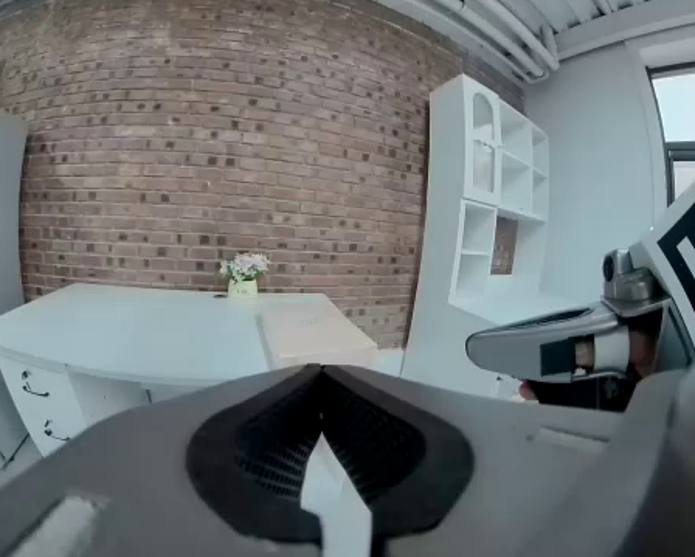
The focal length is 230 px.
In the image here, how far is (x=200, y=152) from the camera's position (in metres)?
0.785

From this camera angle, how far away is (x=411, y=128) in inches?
46.04

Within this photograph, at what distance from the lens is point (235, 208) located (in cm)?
90.6

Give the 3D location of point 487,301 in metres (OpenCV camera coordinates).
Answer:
(0.772, 0.138, 1.220)

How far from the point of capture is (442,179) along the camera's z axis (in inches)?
44.15

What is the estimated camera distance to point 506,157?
1138 mm

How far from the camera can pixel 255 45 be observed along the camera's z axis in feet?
2.411

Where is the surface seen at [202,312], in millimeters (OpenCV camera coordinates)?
(-492, 127, 710)

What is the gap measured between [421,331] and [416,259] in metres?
0.409

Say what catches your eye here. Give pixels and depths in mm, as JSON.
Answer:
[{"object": "brick wall", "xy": [205, 93], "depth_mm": 718}, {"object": "flower pot", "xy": [242, 272], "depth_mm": 841}]

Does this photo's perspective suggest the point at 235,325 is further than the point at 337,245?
No

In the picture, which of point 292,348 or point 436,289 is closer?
point 292,348

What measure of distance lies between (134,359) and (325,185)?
38.89 inches

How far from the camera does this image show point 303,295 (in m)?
1.076

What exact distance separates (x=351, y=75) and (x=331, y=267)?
102.3 centimetres

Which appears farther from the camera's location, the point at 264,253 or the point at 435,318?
the point at 435,318

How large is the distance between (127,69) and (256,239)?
1.049 m

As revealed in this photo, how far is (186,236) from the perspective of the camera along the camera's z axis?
2.778 ft
